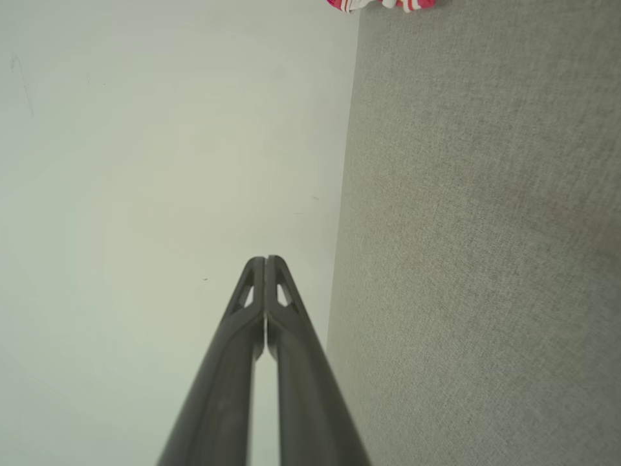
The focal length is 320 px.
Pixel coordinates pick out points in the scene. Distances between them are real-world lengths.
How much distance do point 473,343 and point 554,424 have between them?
0.170 feet

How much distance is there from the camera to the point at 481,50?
7.17 inches

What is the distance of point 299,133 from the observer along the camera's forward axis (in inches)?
23.01

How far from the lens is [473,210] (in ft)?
0.61

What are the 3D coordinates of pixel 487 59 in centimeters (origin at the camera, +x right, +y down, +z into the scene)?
(9.2, -9.0, 17.9)

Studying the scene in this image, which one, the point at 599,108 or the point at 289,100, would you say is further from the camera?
the point at 289,100

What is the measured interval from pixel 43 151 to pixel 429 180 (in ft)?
1.85

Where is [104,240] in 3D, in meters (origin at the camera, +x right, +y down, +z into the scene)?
(-0.362, 0.012, 0.519)

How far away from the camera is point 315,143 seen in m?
0.60

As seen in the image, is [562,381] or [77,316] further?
[77,316]

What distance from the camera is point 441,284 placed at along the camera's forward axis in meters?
0.21

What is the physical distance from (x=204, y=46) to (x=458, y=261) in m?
0.52

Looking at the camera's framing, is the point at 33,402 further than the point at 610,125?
Yes

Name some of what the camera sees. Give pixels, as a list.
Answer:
- garment [381, 4]

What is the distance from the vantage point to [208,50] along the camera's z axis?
0.51 m

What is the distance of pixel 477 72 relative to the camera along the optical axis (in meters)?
0.18

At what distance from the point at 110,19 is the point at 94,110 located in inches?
5.43

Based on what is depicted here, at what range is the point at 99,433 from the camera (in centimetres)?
62.5
